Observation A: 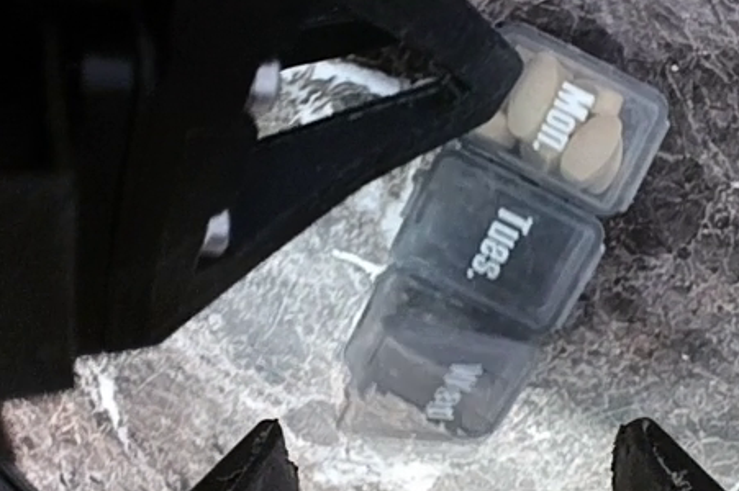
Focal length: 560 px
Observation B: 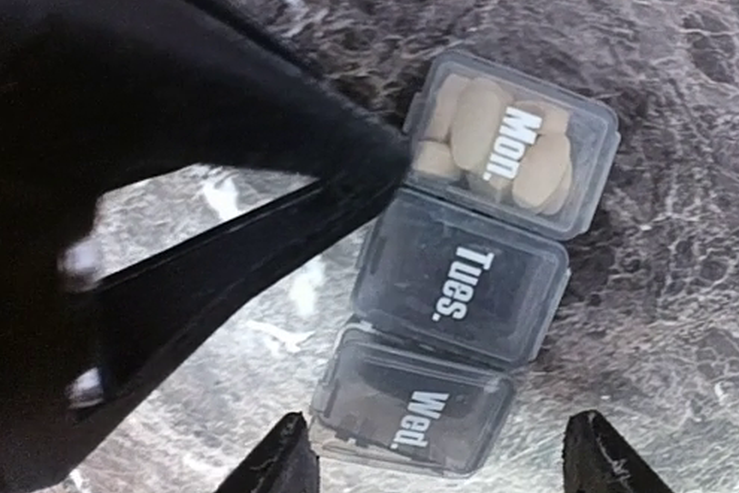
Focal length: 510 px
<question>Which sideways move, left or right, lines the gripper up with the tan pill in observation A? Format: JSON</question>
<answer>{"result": "right"}</answer>
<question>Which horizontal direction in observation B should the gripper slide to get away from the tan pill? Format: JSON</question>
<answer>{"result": "left"}</answer>
